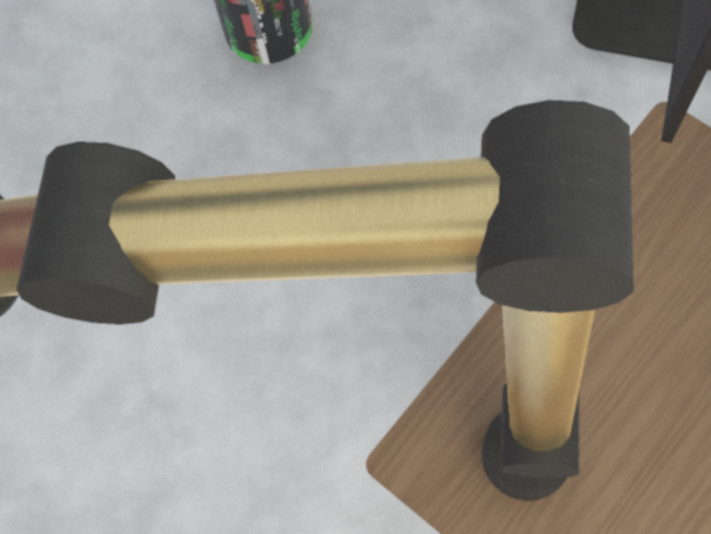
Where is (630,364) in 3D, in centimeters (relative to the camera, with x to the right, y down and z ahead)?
(23.0, 8.1, 79.7)

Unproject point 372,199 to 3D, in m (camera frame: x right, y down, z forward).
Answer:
(0.006, -0.024, 0.346)

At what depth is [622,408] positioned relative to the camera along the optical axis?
0.784 meters

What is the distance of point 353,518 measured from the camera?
2.512ft

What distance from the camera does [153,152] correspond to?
90.0 cm

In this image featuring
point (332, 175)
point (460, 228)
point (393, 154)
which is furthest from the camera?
point (393, 154)

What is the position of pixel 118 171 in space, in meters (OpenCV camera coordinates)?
(-0.095, -0.038, 0.384)

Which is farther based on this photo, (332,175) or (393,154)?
(393,154)

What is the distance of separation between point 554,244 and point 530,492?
1.512ft

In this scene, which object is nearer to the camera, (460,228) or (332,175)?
(460,228)

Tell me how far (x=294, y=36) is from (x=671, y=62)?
13.98 inches

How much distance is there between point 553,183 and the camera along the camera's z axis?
0.321m

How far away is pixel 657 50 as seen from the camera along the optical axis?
896 millimetres

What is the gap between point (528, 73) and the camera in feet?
2.976

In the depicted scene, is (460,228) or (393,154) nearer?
(460,228)

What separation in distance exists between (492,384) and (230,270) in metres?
0.468

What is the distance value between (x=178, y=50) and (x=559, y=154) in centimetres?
68.5

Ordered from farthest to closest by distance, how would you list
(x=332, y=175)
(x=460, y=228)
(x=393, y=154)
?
(x=393, y=154) → (x=332, y=175) → (x=460, y=228)

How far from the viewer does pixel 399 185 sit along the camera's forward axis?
0.345 metres

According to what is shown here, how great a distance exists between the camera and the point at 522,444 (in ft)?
2.124

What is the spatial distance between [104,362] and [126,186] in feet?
1.558

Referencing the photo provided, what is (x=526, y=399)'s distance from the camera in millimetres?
531
